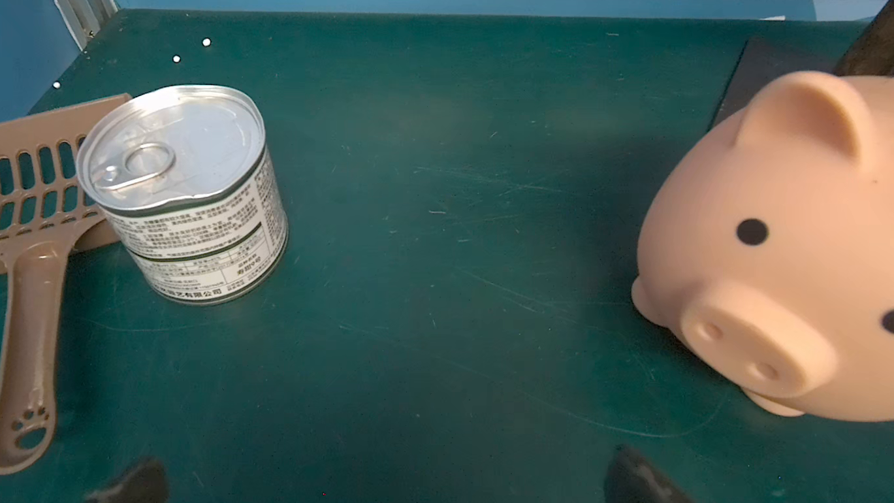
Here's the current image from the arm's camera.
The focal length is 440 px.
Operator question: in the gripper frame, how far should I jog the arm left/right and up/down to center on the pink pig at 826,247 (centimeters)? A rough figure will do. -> Move the gripper 12 centimeters to the right and 2 centimeters up.
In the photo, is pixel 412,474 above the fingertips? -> No.
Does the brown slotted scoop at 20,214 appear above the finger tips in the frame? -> Yes.
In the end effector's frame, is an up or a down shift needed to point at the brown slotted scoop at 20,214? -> Shift down.
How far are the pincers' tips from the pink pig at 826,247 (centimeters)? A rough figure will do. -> Close to 13 centimeters.
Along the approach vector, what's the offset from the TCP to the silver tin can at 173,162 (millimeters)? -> 95 millimeters from the fingertips.
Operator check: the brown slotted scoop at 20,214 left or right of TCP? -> Hmm, left.
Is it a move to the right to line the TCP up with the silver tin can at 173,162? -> no
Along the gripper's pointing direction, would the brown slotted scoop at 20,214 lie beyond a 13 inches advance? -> no
